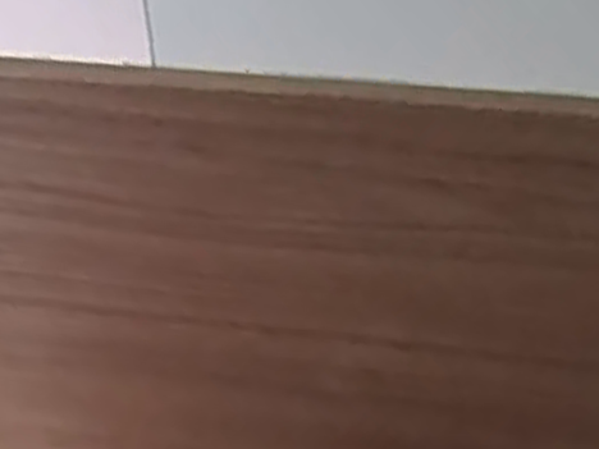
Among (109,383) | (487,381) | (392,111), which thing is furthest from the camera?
(109,383)

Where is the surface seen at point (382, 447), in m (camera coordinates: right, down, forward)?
(0.053, 0.142, 0.640)

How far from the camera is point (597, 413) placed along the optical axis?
1.879 ft

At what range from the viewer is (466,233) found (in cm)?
52.8

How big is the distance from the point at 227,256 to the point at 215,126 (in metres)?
0.078

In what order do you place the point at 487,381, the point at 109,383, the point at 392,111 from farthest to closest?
the point at 109,383
the point at 487,381
the point at 392,111

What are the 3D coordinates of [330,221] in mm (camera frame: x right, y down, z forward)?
(17, -1, 537)

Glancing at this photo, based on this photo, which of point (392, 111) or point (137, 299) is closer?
point (392, 111)

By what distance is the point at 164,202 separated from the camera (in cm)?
55.6

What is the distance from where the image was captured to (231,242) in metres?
0.556

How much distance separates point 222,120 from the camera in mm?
522

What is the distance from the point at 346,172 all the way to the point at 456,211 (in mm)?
60

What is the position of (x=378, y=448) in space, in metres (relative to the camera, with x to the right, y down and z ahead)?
(0.050, 0.143, 0.642)

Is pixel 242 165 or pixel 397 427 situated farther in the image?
pixel 397 427

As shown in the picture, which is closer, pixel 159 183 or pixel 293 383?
pixel 159 183

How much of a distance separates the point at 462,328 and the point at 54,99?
0.248m

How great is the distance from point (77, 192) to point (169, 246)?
58 millimetres

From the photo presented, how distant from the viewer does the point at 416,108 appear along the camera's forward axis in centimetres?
49.6

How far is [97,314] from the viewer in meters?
0.618

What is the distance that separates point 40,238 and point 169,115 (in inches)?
4.96

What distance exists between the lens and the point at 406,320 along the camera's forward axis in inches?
22.09

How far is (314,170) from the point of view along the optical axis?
0.526 meters

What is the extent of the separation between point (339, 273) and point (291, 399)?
0.110 m
